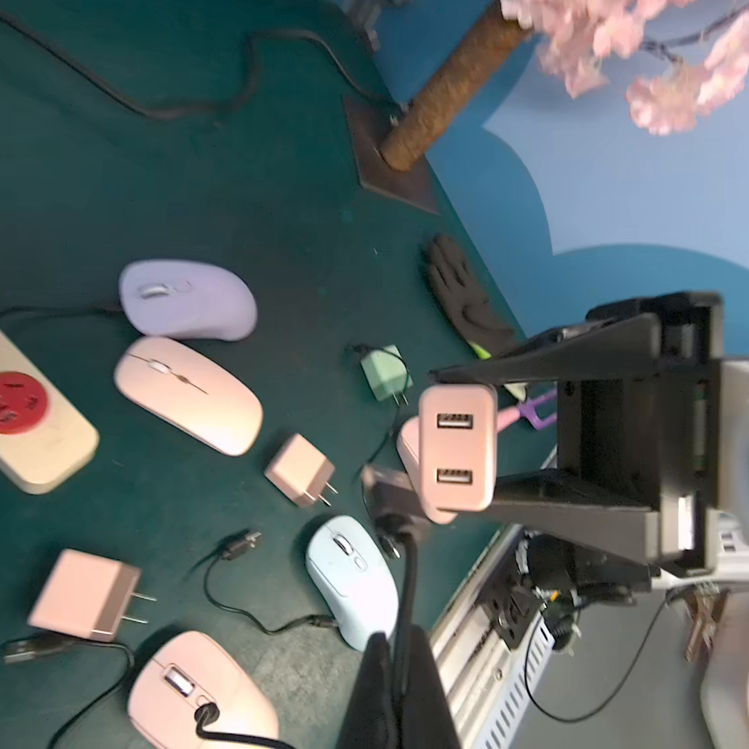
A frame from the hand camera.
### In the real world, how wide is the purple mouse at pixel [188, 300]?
Roughly 0.059 meters.

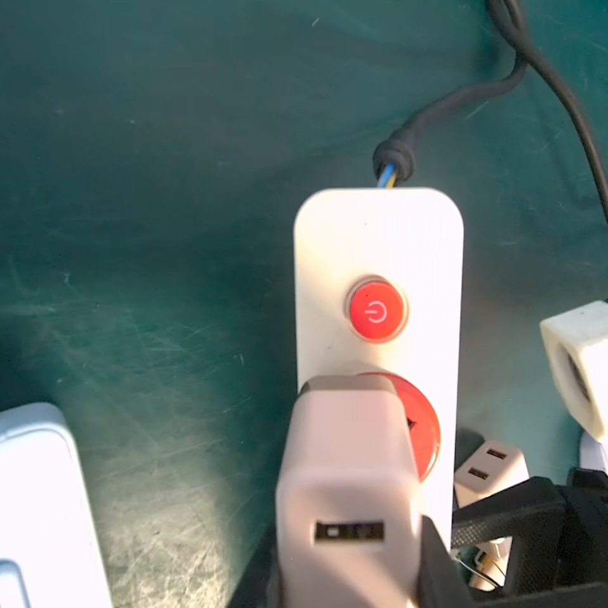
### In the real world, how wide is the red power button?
Roughly 0.015 meters.

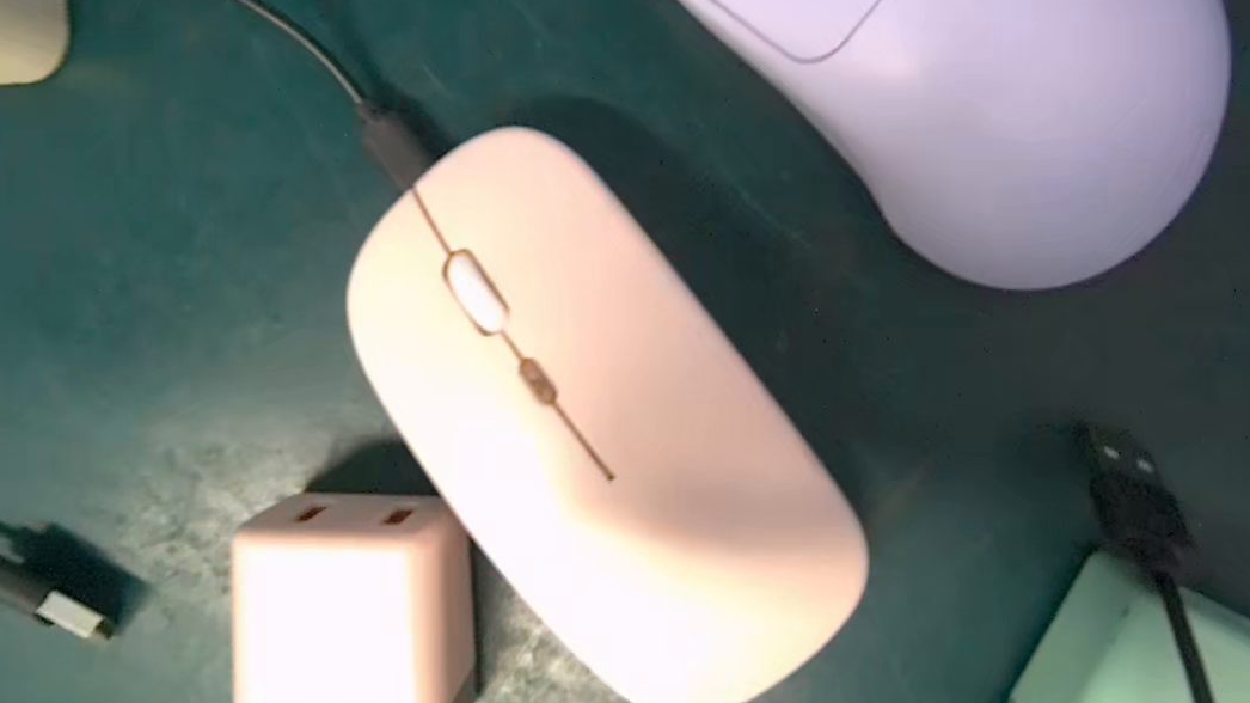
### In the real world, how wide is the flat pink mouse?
Roughly 0.056 meters.

